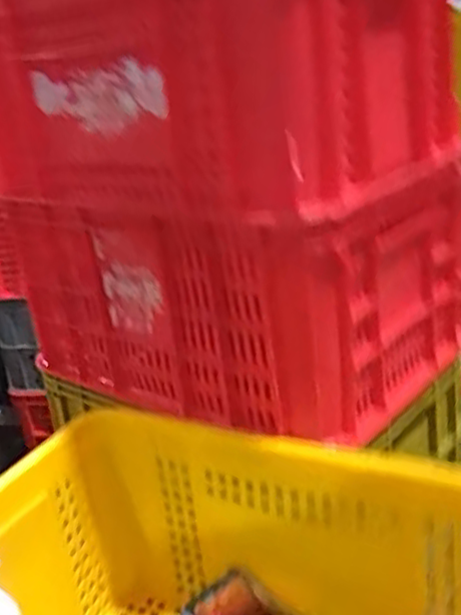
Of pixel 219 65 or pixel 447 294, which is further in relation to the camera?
pixel 447 294

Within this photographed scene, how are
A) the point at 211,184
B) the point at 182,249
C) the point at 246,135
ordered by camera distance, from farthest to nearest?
the point at 182,249, the point at 211,184, the point at 246,135

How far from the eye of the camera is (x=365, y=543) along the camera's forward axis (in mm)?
718

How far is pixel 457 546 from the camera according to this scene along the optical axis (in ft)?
2.16

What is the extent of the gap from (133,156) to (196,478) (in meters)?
0.36

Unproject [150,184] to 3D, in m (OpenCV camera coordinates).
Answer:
(-0.083, -0.128, 0.739)

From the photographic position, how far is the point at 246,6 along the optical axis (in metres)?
0.57

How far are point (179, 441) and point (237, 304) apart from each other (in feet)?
0.58

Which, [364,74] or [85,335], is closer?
[364,74]

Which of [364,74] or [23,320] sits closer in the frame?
[364,74]

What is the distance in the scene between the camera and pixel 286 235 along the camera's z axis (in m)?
0.63

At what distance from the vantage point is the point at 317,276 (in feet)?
2.13

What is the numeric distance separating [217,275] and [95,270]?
20.8cm

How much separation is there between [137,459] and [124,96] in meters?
0.41

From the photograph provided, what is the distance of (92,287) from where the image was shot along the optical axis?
87.5cm

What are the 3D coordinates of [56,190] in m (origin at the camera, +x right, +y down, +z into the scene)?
(-0.207, -0.139, 0.840)

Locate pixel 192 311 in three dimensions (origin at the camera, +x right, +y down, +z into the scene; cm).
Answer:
(-4.0, 0.4, 76.4)

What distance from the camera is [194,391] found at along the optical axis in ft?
2.63

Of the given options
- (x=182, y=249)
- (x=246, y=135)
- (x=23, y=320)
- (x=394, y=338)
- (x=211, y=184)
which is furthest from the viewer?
(x=23, y=320)

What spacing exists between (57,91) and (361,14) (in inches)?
13.77

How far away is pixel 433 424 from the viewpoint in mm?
896

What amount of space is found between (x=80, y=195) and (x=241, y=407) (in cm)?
30.5

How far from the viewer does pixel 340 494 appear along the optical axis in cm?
70.8
